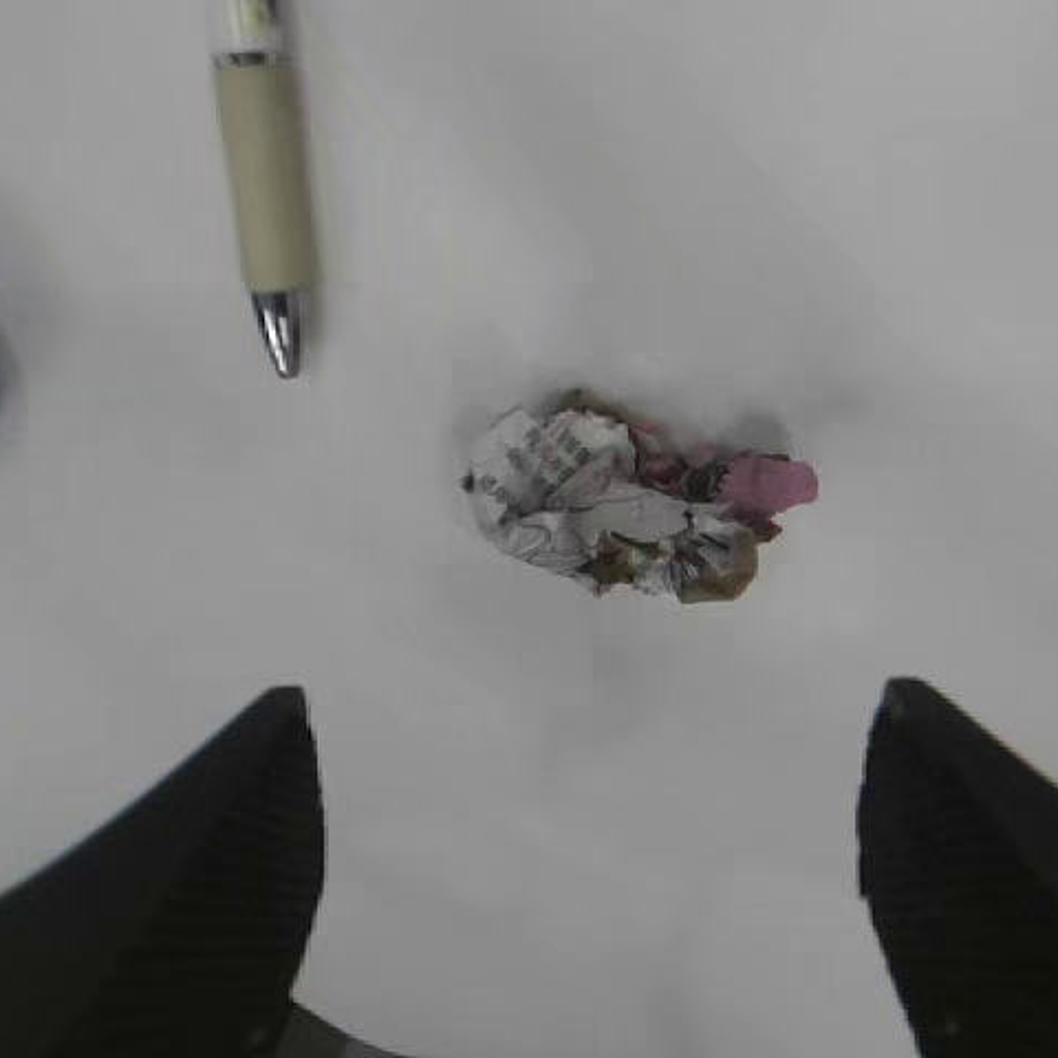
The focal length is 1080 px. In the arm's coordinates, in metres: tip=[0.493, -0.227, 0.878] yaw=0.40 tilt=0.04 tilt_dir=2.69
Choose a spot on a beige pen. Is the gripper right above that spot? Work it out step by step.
Beige pen: at (258, 190)
Where the gripper would land: (589, 455)
Error right in the image ≈ -0.057 m
Error up in the image ≈ 0.045 m
Image right, in the arm's axes = (cos(yaw), sin(yaw)) = (cos(0.40), sin(0.40)) = (0.921, 0.389)
Image up, in the arm's axes = (-sin(yaw), cos(yaw)) = (-0.389, 0.921)
Move = error right * image right + error up * image up = -0.057 * (0.921, 0.389) + 0.045 * (-0.389, 0.921) = (-0.070, 0.019) m
Target = tip + move = (0.493, -0.227) + (-0.070, 0.019) = (0.423, -0.208) m
Distance to move = sqrt((-0.070)^2 + 0.019^2) = 0.073 m
Lined up (within 0.02 m)? 0.073 >= 0.02, so no
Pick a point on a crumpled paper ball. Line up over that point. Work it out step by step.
Crumpled paper ball: at (629, 501)
Where the gripper would land: (589, 455)
Error right in the image ≈ 0.007 m
Error up in the image ≈ -0.007 m
Image right, in the arm's axes = (cos(yaw), sin(yaw)) = (cos(0.40), sin(0.40)) = (0.921, 0.389)
Image up, in the arm's axes = (-sin(yaw), cos(yaw)) = (-0.389, 0.921)
Move = error right * image right + error up * image up = 0.007 * (0.921, 0.389) + (-0.007) * (-0.389, 0.921) = (0.009, -0.004) m
Target = tip + move = (0.493, -0.227) + (0.009, -0.004) = (0.502, -0.231) m
Distance to move = sqrt(0.009^2 + (-0.004)^2) = 0.010 m
Lined up before moving (within 0.02 m)? 0.010 < 0.02, so yes
